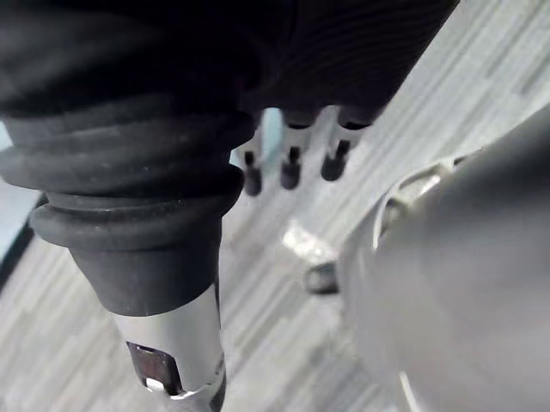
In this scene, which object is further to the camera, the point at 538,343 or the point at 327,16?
the point at 538,343

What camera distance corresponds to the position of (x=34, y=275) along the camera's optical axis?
0.921 meters

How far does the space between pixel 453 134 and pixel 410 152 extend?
8.7cm

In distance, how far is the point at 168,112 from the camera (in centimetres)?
5.1

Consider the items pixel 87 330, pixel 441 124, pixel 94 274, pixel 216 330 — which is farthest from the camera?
pixel 87 330

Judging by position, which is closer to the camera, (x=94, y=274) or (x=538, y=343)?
(x=94, y=274)

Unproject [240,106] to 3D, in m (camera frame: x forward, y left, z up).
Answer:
(0.064, 0.007, 0.027)

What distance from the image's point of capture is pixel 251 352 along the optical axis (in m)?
0.622

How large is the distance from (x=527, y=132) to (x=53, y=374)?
1253 millimetres

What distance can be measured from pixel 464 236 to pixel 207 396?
0.136 metres

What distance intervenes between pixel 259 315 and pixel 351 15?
0.629 m

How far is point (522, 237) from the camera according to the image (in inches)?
4.04

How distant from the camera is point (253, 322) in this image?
62.5cm

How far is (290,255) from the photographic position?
612 millimetres

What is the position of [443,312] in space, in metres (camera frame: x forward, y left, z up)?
(0.144, -0.097, -0.054)

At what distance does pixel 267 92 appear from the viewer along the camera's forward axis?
3.28 inches

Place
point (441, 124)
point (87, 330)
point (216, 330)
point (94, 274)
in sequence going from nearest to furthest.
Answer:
point (94, 274) → point (216, 330) → point (441, 124) → point (87, 330)

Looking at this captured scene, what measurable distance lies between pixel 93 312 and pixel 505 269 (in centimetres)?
99.0

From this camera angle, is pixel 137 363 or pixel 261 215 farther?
pixel 261 215

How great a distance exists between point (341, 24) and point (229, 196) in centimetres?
5.5

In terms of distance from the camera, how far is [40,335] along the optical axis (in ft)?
2.904

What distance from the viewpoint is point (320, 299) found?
57.8 centimetres

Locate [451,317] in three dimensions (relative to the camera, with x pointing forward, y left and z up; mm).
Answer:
(140, -99, -55)
